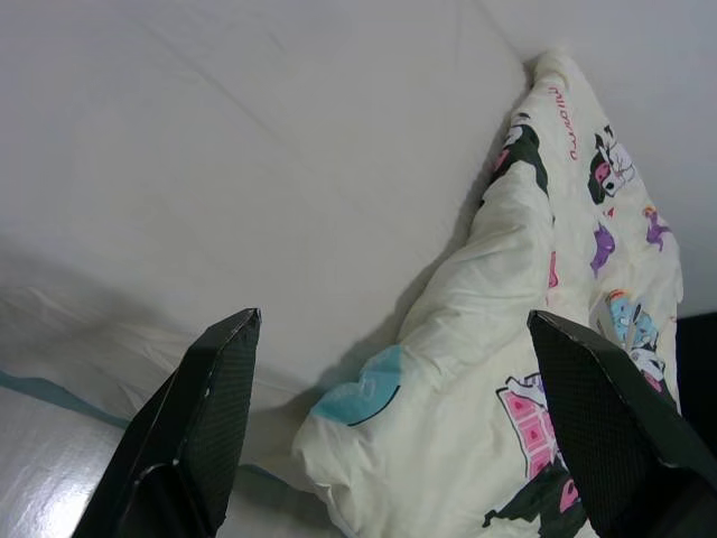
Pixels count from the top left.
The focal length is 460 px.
**hey which is further back, the point at (292, 313) or the point at (66, 451)**
The point at (66, 451)

**hey which is further back, the point at (208, 116) or the point at (486, 56)**
The point at (486, 56)

**hey which is further back, the point at (161, 160) or the point at (463, 368)**
The point at (463, 368)

